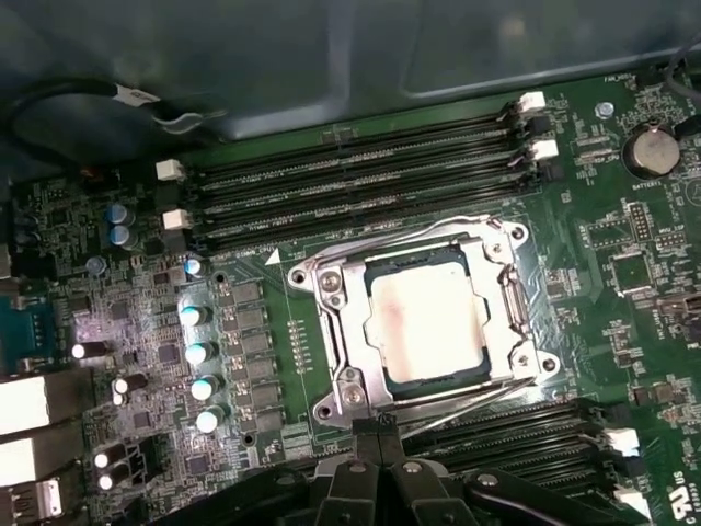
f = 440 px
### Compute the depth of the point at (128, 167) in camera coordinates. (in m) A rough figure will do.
That's 0.18 m.

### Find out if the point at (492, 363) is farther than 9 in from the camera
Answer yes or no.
no

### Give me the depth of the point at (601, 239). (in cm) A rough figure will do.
Maybe 19 cm.

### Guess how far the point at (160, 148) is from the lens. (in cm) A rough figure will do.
The depth is 18 cm.

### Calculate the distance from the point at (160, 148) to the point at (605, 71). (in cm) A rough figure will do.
Estimated: 20 cm.

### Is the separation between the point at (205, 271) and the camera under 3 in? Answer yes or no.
no

